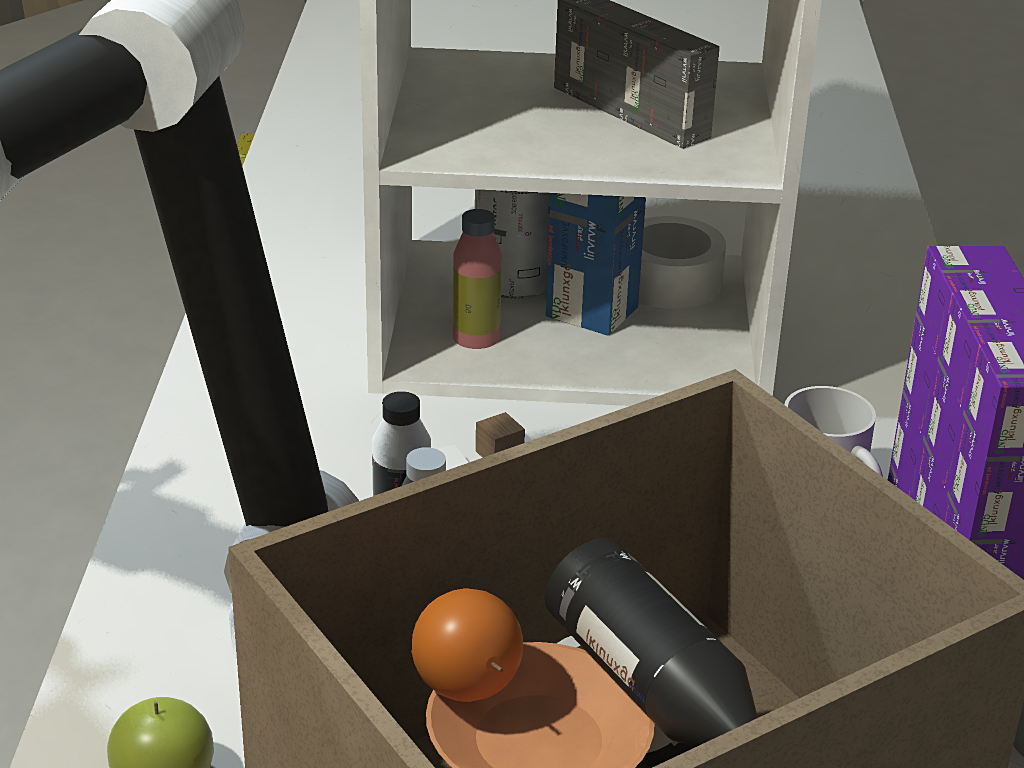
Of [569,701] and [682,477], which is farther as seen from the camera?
[682,477]

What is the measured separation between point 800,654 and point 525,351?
495 millimetres

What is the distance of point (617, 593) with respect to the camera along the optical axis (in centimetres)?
112.2

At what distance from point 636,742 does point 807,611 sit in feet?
0.77

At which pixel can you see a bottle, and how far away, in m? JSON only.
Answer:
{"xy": [477, 282], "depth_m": 1.666}

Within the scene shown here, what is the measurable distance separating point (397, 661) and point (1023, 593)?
16.37 inches

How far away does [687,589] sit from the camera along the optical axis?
1.37 m

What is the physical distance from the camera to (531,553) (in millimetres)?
1254

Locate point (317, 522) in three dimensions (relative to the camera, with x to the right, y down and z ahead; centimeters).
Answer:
(-12.2, 8.7, 113.5)

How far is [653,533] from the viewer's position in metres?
1.32

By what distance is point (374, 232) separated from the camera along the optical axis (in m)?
1.57

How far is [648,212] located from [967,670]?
3.204 ft

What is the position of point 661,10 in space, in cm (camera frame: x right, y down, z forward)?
(20.6, -51.4, 248.3)

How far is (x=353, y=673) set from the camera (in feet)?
3.34

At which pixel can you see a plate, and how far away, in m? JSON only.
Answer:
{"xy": [544, 718], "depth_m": 1.141}

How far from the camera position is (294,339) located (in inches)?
68.36

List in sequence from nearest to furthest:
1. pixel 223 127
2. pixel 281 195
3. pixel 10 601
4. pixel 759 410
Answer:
pixel 223 127
pixel 759 410
pixel 281 195
pixel 10 601

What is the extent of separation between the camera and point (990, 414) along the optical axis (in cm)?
123.2

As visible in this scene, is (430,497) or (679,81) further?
(679,81)
